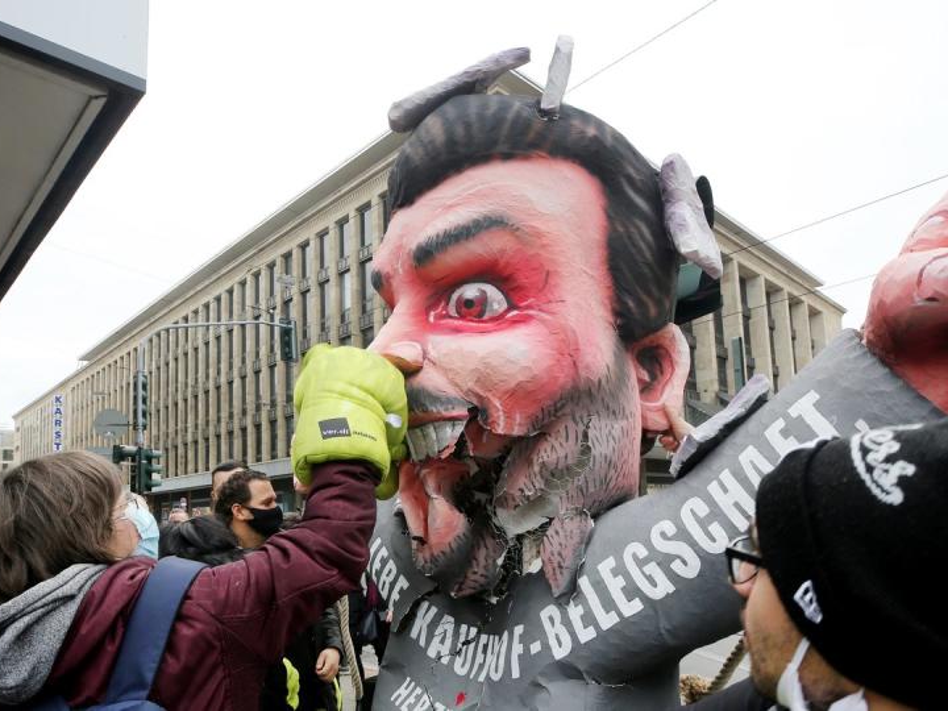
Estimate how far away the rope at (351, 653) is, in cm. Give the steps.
Edges: (347, 596), (352, 710)
Physical span ≈ 34.5 cm
Apparent span = sqrt((352 - 347)^2 + (710 - 596)^2) = 114 px
Focal length ≈ 750 px
Depth = focal length * physical span / apparent span = 750 * 34.5 / 114 = 227.0 cm
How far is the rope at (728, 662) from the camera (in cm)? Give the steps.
Edges: (744, 638), (708, 693)
Physical span ≈ 13.8 cm
Apparent span = sqrt((744 - 708)^2 + (693 - 638)^2) = 66 px
Depth = focal length * physical span / apparent span = 750 * 13.8 / 66 = 156.8 cm
